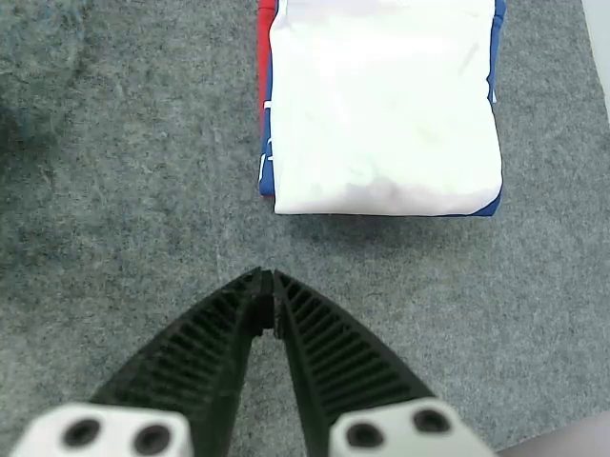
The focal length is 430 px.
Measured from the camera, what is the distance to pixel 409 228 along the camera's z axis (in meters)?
0.34

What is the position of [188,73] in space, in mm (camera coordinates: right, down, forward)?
(-77, -104, 301)

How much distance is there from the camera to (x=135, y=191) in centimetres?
27.9

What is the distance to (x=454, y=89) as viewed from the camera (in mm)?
287

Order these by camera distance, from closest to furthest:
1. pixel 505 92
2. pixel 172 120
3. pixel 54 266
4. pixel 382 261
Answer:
pixel 54 266
pixel 172 120
pixel 382 261
pixel 505 92

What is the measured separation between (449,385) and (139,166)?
27.7 centimetres

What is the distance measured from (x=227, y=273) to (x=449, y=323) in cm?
18.1

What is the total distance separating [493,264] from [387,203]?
0.15 meters

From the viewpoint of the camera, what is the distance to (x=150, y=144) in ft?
0.94

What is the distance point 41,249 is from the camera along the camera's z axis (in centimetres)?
25.7

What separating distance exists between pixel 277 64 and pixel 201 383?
0.24 meters

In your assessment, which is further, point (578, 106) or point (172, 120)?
point (578, 106)

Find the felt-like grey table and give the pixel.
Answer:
[115,190]

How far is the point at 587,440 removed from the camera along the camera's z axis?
1.227 feet

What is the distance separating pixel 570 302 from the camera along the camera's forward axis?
1.276ft

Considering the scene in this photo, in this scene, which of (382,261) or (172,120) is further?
(382,261)

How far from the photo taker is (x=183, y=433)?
0.234ft

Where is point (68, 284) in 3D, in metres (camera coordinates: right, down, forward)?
(-0.138, 0.036, 0.259)
